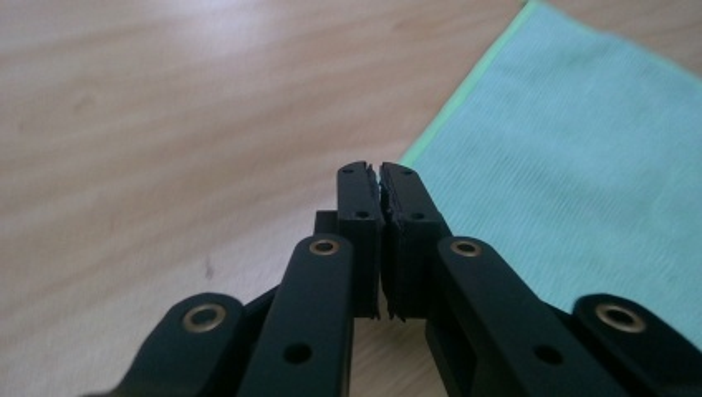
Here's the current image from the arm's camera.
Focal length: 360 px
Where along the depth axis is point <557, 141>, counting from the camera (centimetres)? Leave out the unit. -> 17.9
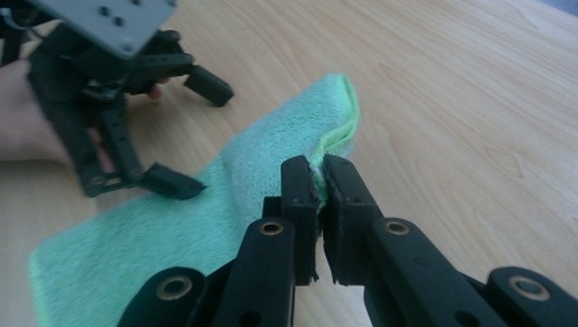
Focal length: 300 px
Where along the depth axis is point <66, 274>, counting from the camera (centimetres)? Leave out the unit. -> 19.7
